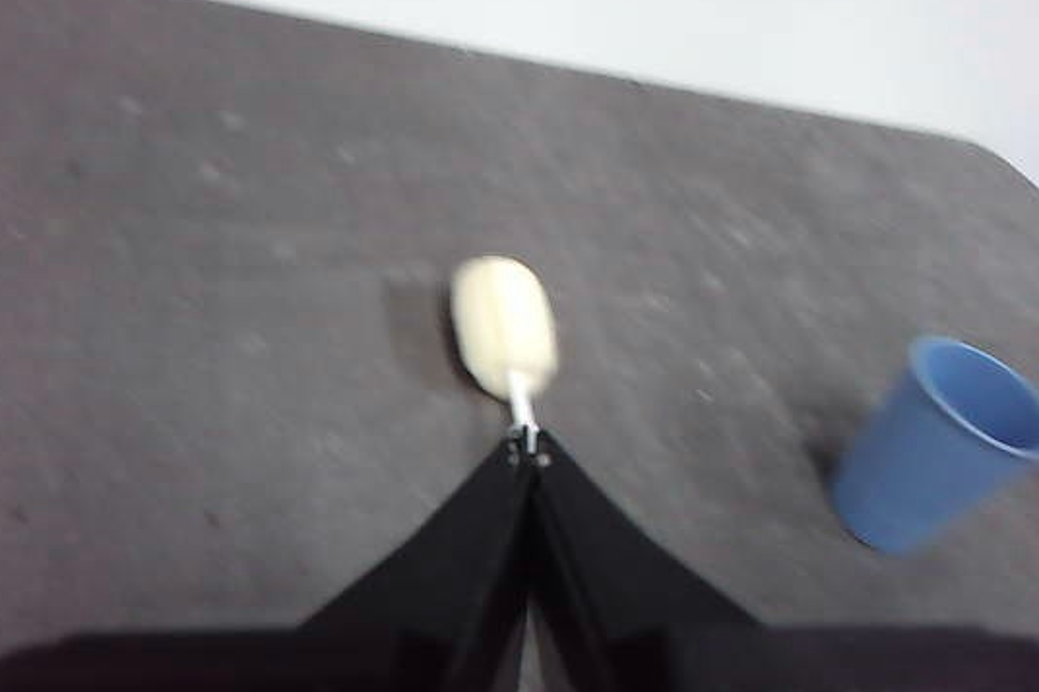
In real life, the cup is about 122 millimeters long.
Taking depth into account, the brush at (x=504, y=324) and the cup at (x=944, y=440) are 224 millimeters apart.
